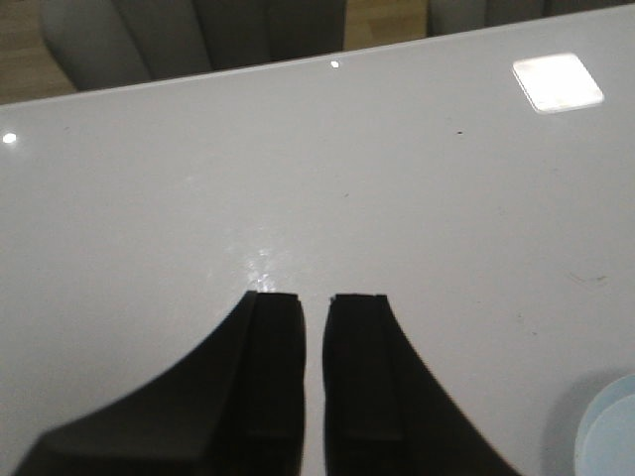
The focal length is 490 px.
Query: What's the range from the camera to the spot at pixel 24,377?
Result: Somewhere near 43.7 centimetres.
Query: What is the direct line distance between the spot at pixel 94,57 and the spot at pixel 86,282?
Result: I'd say 42.6 centimetres.
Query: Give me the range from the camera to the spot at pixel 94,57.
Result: The depth is 75.8 centimetres.
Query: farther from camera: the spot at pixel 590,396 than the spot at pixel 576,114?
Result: no
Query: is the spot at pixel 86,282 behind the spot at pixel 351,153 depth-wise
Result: no
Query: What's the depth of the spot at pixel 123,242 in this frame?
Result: It's roughly 51.6 centimetres from the lens.
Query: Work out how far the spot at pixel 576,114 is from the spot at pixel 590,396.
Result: Estimated: 34.0 centimetres.
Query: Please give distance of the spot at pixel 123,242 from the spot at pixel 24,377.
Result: I get 15.1 centimetres.
